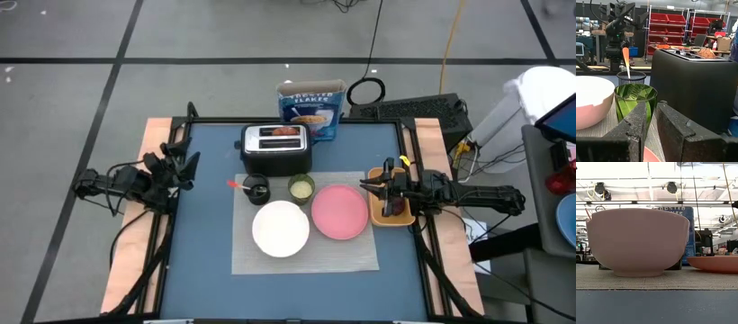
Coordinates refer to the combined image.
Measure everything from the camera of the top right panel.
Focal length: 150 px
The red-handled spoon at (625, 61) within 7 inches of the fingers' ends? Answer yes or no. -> no
